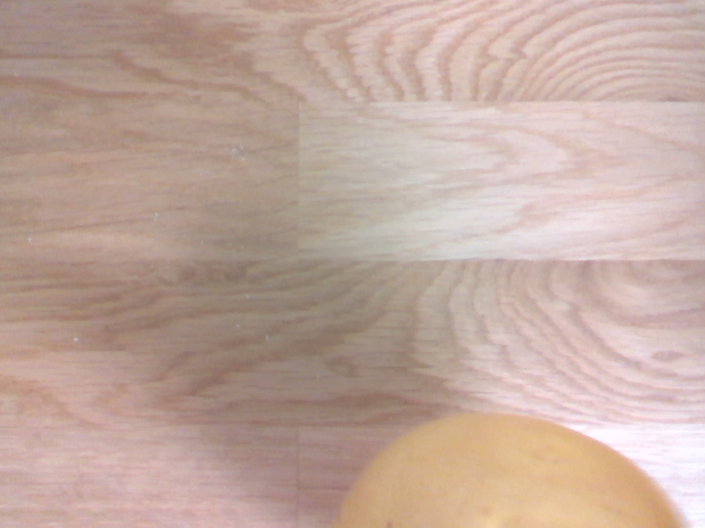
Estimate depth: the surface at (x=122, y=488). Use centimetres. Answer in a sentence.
The range from the camera to the surface at (x=122, y=488) is 20.4 cm.

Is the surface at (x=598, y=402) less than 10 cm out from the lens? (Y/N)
N

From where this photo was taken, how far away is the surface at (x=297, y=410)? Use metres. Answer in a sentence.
Measured from the camera, the surface at (x=297, y=410) is 0.205 m away.

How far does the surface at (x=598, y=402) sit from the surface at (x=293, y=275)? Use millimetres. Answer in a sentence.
Taking depth into account, the surface at (x=293, y=275) and the surface at (x=598, y=402) are 97 mm apart.

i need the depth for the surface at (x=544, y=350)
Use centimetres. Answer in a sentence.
Along the camera's viewing axis, the surface at (x=544, y=350) is 20.5 cm out.

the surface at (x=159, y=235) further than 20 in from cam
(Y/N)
N

